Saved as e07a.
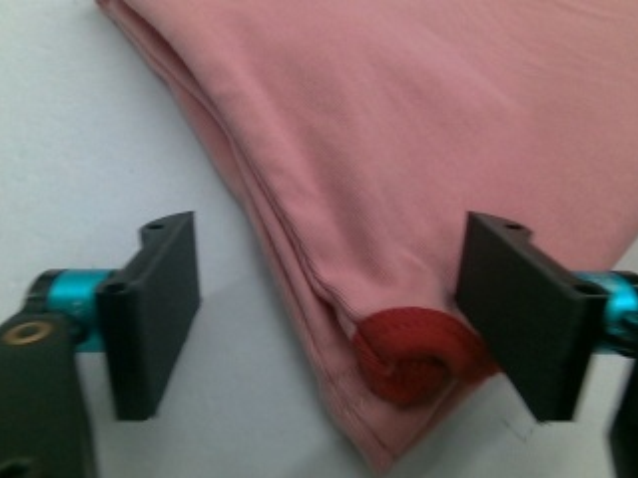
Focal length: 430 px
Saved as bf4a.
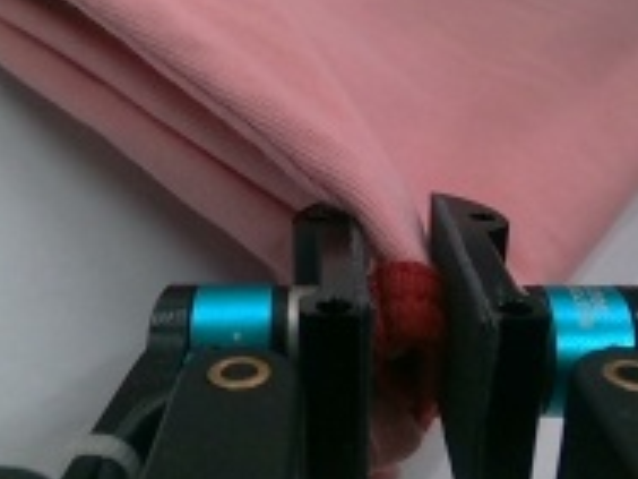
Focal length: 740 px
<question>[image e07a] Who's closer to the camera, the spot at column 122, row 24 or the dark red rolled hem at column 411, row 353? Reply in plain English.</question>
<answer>The dark red rolled hem at column 411, row 353 is nearer the lens.</answer>
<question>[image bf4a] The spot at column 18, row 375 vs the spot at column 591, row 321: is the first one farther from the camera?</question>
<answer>yes</answer>
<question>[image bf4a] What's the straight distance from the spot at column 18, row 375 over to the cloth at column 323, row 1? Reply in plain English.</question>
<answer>They're about 14 centimetres apart.</answer>
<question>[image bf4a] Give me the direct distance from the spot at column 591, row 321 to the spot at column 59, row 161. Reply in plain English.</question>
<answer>Looks like 10 centimetres.</answer>
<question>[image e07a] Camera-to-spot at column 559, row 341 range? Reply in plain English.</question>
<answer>About 7 centimetres from the camera.</answer>
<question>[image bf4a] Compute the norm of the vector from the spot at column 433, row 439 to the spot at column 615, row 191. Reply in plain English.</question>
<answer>Straight line: 11 centimetres.</answer>
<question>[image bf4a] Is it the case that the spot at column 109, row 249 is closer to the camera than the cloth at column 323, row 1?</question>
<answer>yes</answer>
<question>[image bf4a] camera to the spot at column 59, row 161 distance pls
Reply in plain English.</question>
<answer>About 14 centimetres.</answer>
